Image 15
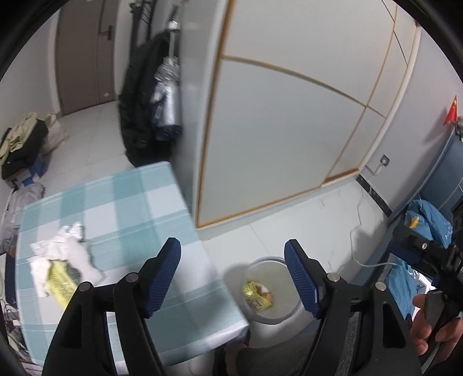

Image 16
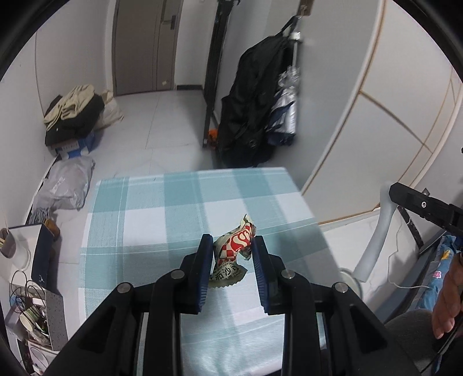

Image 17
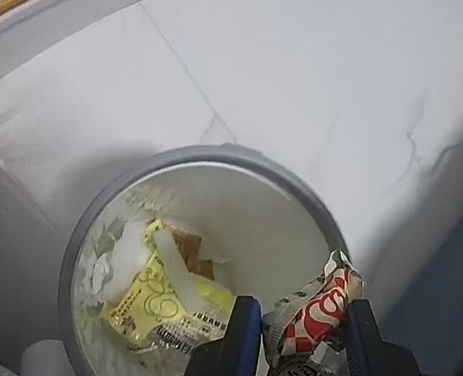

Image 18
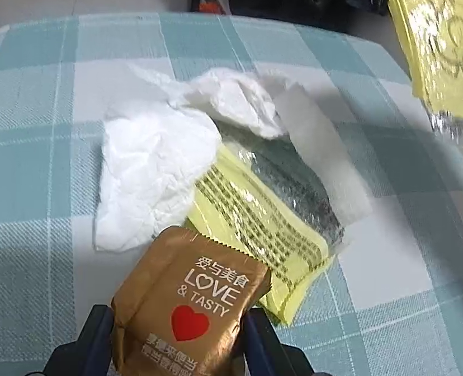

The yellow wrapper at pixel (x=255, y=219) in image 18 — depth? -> 17.4 cm
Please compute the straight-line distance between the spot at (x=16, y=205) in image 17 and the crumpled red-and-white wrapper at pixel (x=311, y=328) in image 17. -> 41.6 cm
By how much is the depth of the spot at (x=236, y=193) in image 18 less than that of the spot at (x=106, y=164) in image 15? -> 76.5 cm
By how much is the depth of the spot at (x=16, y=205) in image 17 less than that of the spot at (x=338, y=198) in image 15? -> 71.8 cm
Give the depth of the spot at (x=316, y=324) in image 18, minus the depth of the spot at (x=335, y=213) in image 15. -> -86.3 cm
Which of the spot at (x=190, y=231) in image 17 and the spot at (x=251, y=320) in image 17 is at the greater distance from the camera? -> The spot at (x=190, y=231) in image 17
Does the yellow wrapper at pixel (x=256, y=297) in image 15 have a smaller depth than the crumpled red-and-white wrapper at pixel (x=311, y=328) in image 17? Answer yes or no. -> No
